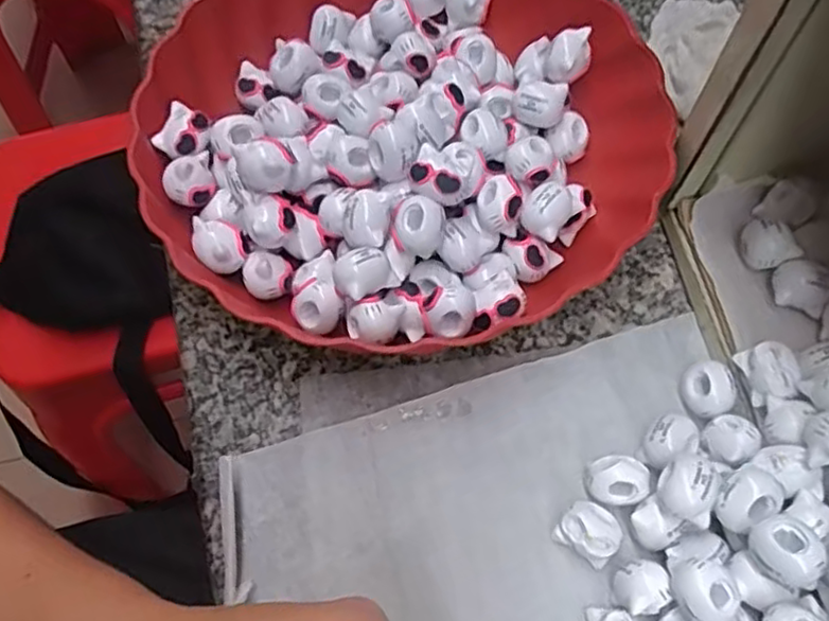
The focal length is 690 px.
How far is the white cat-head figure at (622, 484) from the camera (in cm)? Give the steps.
Opposite edges: (584, 480), (651, 480)
Physical size ≈ 2.8 cm
Size in pixels = 651 - 584 = 67 px
Distance from the camera = focal length · physical size / size in pixels = 690 · 2.8 / 67 = 28.8 cm
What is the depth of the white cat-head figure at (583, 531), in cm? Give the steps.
Opposite edges: (563, 513), (618, 552)
Physical size ≈ 2.8 cm
Size in pixels = √((618 - 563)² + (552 - 513)²) = 67 px
Distance from the camera = focal length · physical size / size in pixels = 690 · 2.8 / 67 = 28.8 cm
